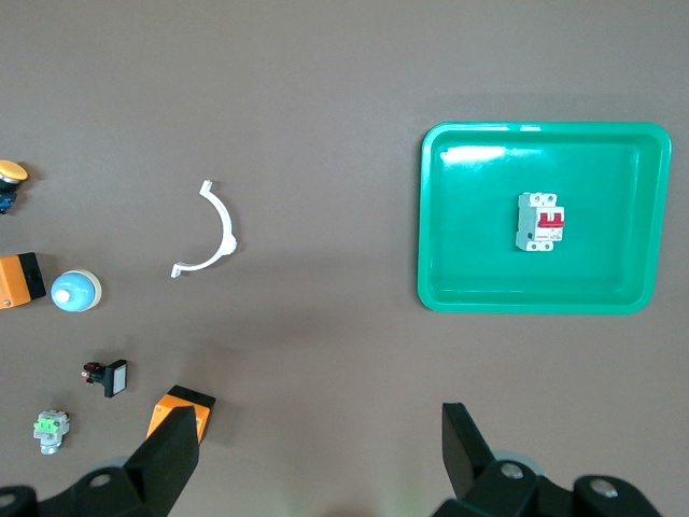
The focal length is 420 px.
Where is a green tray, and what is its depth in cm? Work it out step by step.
Pixel: (606, 169)
Edge pixels: (420, 215), (661, 219)
Span in pixels = sqrt((661 - 420)^2 + (219 - 215)^2) = 241 px
Physical span ≈ 33.5 cm
Depth = focal length * physical span / span in pixels = 420 * 33.5 / 241 = 58.4 cm
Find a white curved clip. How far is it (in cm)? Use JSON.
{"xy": [228, 245], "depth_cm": 61.0}
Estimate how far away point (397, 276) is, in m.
0.62
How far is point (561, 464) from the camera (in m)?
0.67
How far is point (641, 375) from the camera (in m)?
0.64
